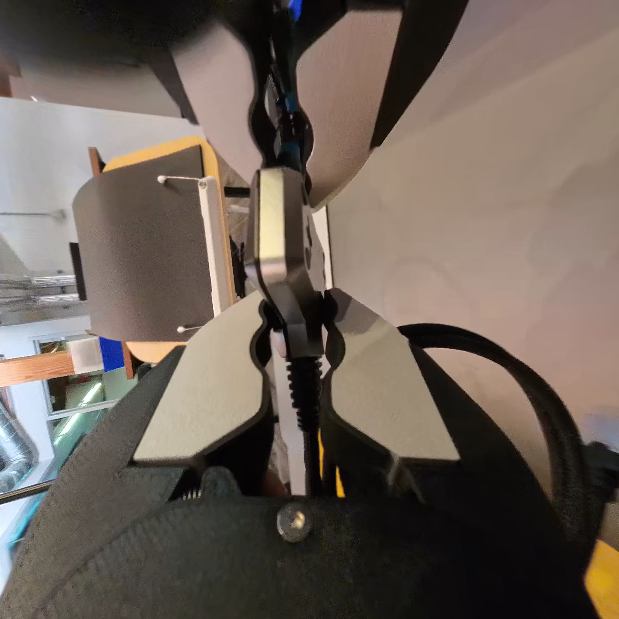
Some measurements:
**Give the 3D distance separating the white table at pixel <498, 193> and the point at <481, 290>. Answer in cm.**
~7.6 centimetres.

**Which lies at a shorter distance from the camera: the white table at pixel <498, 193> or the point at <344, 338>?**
The point at <344, 338>.

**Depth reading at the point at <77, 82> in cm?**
~407.0 centimetres.

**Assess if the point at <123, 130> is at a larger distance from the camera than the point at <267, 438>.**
Yep.

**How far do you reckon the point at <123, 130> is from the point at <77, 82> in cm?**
~99.5 centimetres.

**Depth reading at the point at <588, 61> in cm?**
~18.3 centimetres.

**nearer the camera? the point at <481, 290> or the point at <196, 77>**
The point at <196, 77>.

